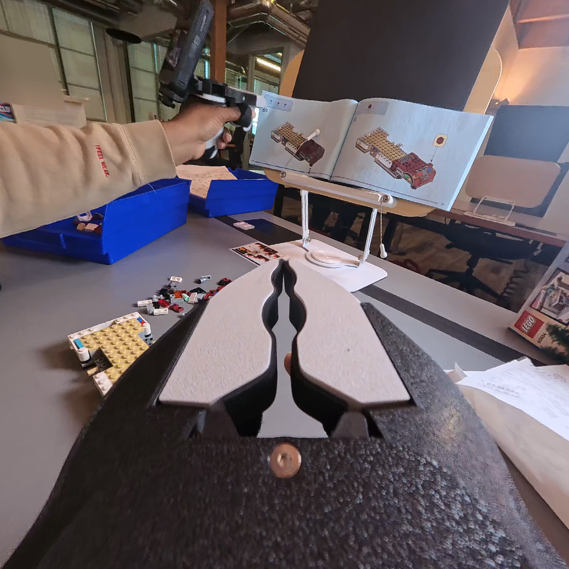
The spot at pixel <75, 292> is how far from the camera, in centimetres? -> In camera coordinates, the spot at pixel <75, 292> has a depth of 34.3cm.
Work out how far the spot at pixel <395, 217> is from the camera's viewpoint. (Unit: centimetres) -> The spot at pixel <395, 217> lies at roughly 172.0cm from the camera.
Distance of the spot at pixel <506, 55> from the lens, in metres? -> Measured from the camera, the spot at pixel <506, 55> is 4.323m away.
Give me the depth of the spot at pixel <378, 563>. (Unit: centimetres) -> The spot at pixel <378, 563> lies at roughly 3.9cm from the camera.
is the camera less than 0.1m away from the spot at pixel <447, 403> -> Yes.
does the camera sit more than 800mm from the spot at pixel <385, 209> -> No.
